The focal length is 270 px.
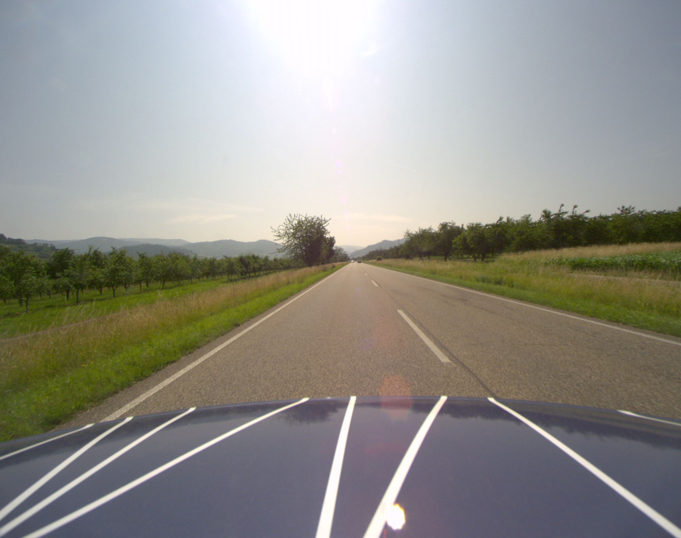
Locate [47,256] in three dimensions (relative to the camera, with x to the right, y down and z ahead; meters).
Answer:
(-30.29, -1.34, 29.38)

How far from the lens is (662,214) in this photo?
5120cm

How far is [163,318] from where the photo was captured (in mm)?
8744

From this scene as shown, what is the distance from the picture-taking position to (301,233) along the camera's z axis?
50.4 meters

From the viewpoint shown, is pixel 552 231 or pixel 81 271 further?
pixel 552 231

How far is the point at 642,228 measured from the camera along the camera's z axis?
42677 millimetres

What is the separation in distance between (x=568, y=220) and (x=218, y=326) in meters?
52.6

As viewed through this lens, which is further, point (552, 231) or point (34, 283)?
point (552, 231)

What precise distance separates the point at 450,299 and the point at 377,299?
2.81 meters

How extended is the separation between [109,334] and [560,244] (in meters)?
52.4

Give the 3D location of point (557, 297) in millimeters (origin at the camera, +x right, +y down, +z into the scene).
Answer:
(8279, 1076, 9840)

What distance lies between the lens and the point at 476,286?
13064 millimetres

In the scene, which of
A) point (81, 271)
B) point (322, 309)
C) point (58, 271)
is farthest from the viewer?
point (58, 271)

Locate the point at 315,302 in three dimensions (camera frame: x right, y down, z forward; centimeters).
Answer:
(-100, 137, 1114)

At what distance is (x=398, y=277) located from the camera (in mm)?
22966

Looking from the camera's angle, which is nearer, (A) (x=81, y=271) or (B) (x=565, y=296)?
(B) (x=565, y=296)

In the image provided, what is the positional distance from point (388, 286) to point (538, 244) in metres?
36.4

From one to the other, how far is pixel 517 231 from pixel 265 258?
205ft

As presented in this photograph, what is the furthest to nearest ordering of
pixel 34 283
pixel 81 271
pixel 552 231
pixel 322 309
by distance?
1. pixel 552 231
2. pixel 81 271
3. pixel 34 283
4. pixel 322 309

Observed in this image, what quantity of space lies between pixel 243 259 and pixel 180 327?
50.7m

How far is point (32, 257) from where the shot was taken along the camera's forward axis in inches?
852

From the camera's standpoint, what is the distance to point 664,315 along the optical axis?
6196 mm

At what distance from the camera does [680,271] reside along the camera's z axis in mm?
13038
